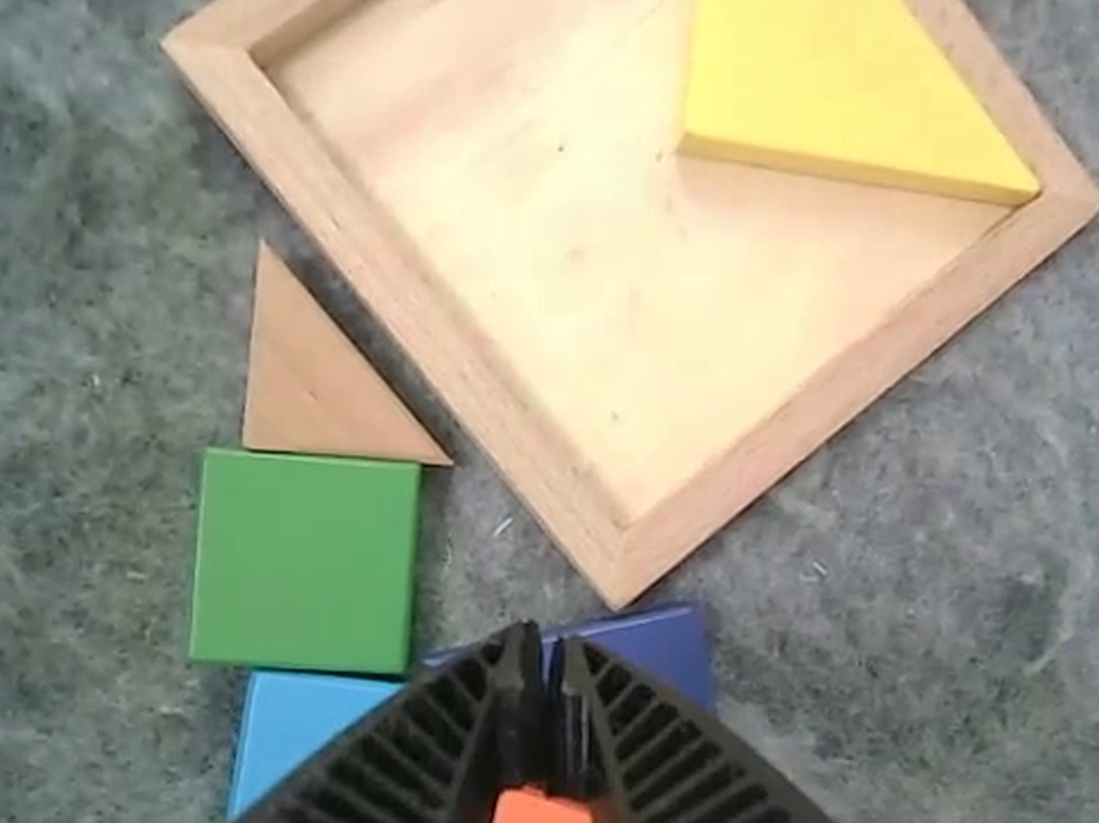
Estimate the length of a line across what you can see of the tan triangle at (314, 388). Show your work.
Actual size: about 2.6 cm
Opposite edges: (245, 447), (359, 350)
Size in pixels = sqrt((359 - 245)^2 + (447 - 350)^2) = 150 px
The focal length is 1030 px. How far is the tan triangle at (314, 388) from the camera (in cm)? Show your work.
Distance = focal length * actual size / size in pixels = 1030 * 2.6 / 150 = 17.9 cm
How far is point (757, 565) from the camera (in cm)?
20.0
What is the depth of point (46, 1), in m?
0.191
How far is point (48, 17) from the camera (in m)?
0.190
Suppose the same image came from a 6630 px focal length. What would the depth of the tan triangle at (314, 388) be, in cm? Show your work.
Distance = focal length * actual size / size in pixels = 6630 * 2.6 / 150 = 114.9 cm
